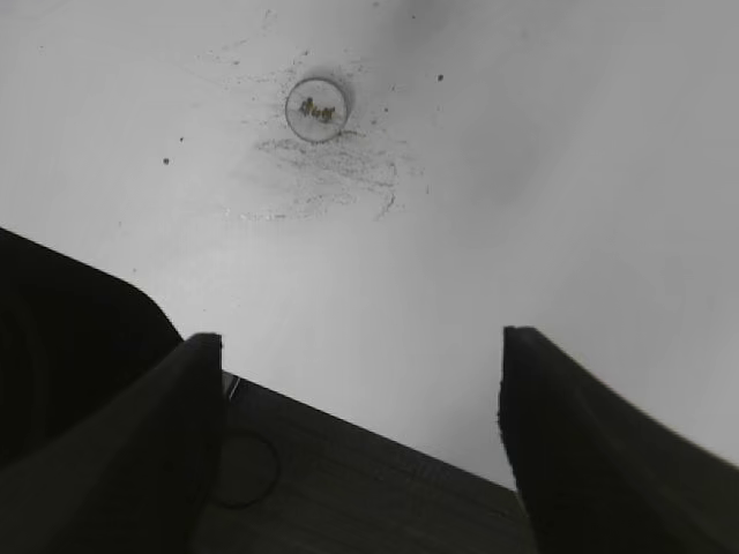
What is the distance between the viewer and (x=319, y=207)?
282 millimetres

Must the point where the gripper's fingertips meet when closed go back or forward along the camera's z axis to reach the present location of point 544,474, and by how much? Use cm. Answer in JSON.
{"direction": "back", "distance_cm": 2.3}

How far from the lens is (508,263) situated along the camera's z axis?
0.299 metres

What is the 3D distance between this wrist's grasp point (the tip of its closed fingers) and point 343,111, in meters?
0.166

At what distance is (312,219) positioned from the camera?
28.3 centimetres

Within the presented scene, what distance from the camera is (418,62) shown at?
0.875 ft

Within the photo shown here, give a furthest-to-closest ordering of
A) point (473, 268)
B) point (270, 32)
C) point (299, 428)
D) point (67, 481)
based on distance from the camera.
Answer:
1. point (299, 428)
2. point (473, 268)
3. point (270, 32)
4. point (67, 481)

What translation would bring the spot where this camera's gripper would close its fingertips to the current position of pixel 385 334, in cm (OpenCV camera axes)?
(0.8, 1.7, 18.3)

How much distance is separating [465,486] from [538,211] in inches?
40.25

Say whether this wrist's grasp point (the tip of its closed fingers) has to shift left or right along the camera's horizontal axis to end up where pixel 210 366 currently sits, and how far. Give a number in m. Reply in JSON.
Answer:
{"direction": "left", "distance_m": 0.029}

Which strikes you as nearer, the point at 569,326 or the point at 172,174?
the point at 172,174

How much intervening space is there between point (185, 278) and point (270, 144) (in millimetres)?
80

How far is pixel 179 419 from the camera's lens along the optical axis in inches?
3.68

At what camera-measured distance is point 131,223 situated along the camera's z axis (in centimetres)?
27.6

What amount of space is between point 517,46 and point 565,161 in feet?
0.199

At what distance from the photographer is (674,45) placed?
0.898 ft

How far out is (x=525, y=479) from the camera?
4.22 inches

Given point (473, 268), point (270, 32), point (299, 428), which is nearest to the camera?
point (270, 32)

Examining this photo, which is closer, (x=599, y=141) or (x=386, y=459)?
(x=599, y=141)

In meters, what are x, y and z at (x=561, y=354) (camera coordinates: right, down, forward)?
(0.035, 0.018, 0.105)

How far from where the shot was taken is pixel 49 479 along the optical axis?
69mm

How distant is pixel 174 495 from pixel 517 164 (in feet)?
0.768

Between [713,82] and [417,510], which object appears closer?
[713,82]

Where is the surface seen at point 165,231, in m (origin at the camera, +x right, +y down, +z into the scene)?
(-0.101, -0.012, 0.279)

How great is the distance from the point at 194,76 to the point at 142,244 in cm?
8.5

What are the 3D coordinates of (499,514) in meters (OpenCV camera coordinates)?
(0.267, 0.544, 1.201)

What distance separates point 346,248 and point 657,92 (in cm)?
17.1
